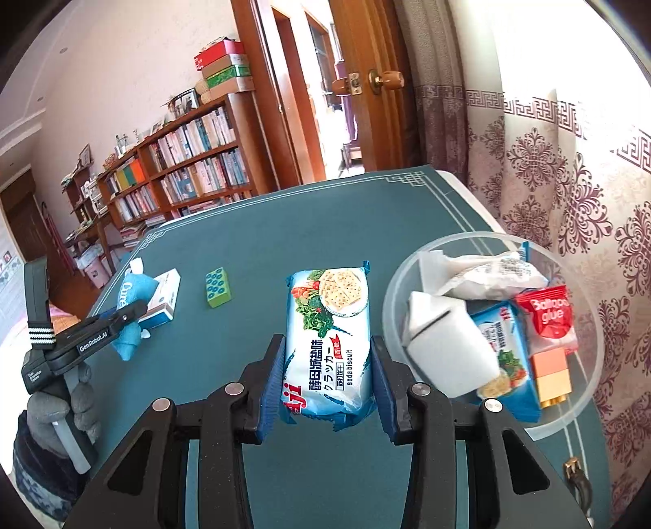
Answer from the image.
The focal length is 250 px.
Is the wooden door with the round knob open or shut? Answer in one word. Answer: Open
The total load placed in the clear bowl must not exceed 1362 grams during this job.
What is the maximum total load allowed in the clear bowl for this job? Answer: 1362 grams
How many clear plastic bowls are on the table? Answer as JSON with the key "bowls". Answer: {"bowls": 1}
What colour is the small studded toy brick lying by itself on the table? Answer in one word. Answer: Green
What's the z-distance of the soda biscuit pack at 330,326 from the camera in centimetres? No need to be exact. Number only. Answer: 11
